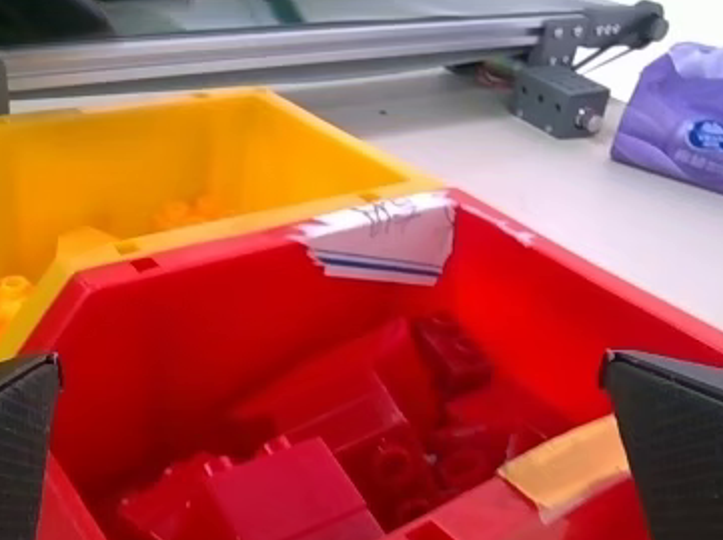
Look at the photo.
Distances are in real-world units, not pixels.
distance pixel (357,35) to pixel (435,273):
13.1 in
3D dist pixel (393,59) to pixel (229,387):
16.8 in
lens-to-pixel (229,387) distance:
9.0 in
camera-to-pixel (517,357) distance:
10.4 in
